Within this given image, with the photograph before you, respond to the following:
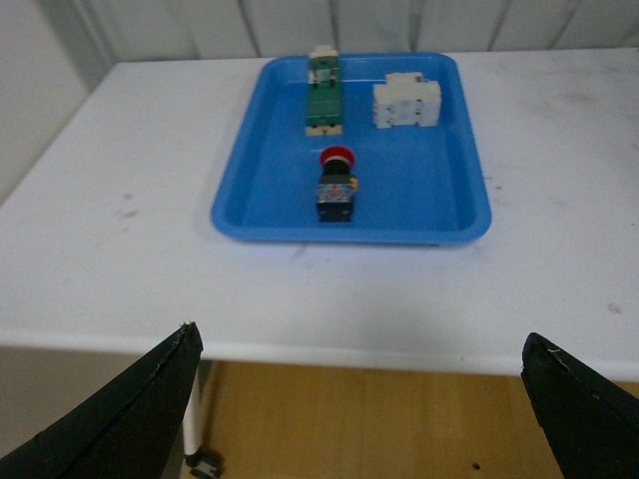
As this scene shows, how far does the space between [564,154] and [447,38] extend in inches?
9.41

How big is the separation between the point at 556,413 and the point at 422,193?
351mm

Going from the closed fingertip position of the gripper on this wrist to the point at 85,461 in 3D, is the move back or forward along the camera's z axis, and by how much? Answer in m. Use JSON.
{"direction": "back", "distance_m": 0.041}

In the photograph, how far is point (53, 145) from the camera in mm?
530

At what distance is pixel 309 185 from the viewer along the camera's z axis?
43.9 cm

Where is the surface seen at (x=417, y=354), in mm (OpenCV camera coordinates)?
(78, 86, 313)

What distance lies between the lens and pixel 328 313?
340 millimetres

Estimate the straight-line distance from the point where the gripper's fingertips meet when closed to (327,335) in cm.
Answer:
23.2

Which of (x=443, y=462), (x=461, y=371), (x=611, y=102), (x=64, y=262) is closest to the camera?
(x=461, y=371)

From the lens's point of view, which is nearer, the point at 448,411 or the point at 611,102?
the point at 611,102

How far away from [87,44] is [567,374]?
725mm

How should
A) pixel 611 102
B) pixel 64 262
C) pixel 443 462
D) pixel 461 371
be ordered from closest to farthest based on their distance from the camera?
1. pixel 461 371
2. pixel 64 262
3. pixel 611 102
4. pixel 443 462

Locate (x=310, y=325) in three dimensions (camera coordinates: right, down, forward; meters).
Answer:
(-0.008, 0.067, 0.335)

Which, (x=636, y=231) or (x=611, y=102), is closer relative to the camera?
(x=636, y=231)

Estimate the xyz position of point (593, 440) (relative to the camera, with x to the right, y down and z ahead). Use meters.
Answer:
(0.053, 0.037, 0.076)

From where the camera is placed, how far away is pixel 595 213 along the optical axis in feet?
1.272

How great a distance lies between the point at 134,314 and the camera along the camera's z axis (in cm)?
35.5

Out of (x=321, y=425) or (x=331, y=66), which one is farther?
(x=321, y=425)

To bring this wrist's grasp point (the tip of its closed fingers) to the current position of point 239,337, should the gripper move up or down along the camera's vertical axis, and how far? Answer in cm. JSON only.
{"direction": "down", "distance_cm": 5.6}

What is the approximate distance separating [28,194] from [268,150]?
11.42 inches

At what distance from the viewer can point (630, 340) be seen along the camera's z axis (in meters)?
0.308

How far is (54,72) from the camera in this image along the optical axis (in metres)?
0.547

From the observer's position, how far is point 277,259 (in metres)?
0.379

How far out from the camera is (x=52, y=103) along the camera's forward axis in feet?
1.777

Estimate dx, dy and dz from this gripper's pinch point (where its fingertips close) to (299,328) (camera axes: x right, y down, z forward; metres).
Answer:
(-0.026, 0.048, 0.232)

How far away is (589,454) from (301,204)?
0.362 meters

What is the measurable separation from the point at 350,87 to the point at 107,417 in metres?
0.550
